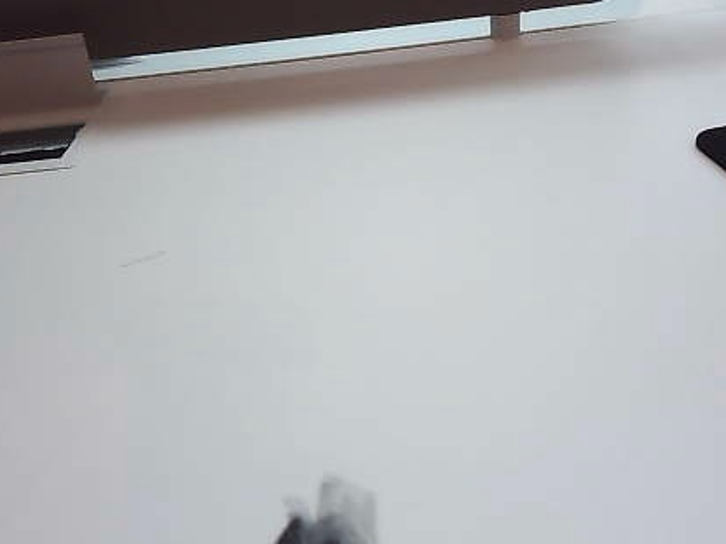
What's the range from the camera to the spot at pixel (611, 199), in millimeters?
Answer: Roughly 411 millimeters from the viewpoint.
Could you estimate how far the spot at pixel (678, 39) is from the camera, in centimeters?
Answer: Approximately 59.3 centimeters.
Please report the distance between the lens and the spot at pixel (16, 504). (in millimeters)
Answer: The camera is 291 millimeters from the spot at pixel (16, 504).
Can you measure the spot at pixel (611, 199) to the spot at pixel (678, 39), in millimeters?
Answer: Just about 255 millimeters.
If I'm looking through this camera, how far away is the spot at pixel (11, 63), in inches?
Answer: Looks like 23.5 inches.
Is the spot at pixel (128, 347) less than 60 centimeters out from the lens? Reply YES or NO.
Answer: YES
